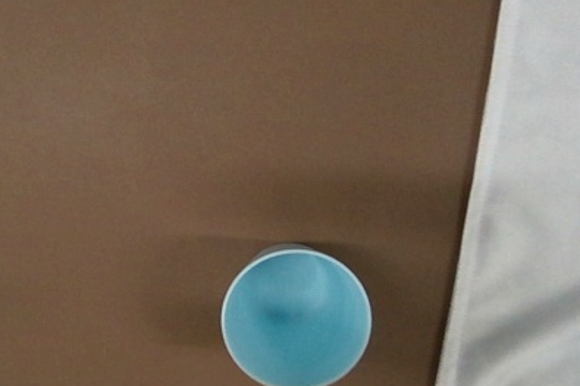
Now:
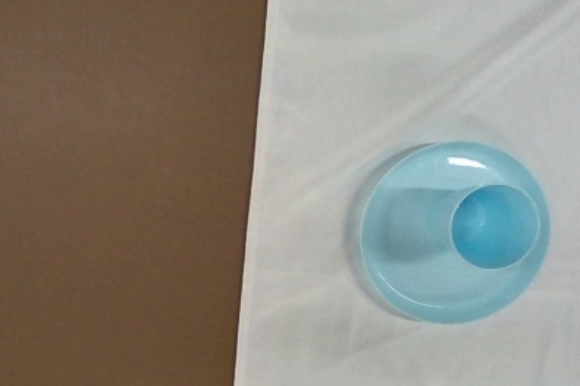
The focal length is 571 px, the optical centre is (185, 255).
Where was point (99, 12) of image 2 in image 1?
[212, 49]
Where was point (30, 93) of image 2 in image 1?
[97, 174]
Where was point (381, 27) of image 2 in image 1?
out of view
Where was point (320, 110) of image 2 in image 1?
[572, 212]
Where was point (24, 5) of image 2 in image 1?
[91, 36]
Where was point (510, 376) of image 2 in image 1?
out of view
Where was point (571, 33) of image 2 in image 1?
out of view
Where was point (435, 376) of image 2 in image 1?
out of view
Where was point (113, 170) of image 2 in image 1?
hidden
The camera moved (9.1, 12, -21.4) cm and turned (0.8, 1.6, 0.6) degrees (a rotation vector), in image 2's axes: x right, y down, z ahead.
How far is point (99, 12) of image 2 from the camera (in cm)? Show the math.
Match in image 1: (212, 49)
Lens distortion: small
Without the rotation = (212, 49) rotated by (-0.8, -1.6, -0.6) degrees = (194, 58)
Shift in x = 194 - 99 = 95 px
Pixels from centre = 194 - 185 = 9 px
Depth = (focal length * move right - pixels from centre * move ahead) / shift = (571 * 9.1 - 9 * (-21.4)) / 95 = (5196.1 - (-192.6)) / 95 = 5388.7 / 95 = 56.7 cm
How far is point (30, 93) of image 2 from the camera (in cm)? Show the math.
Match in image 1: (97, 174)
Lens distortion: small
Without the rotation = (97, 174) rotated by (-0.8, -1.6, -0.6) degrees = (80, 183)
Shift in y = 183 - 93 = 90 px
Pixels from centre = 183 - 255 = -72 px
Depth = (focal length * move down - pixels from centre * move ahead) / shift = (571 * 12 - (-72) * (-21.4)) / 90 = (6852 - 1540.8) / 90 = 5311.2 / 90 = 59.0 cm
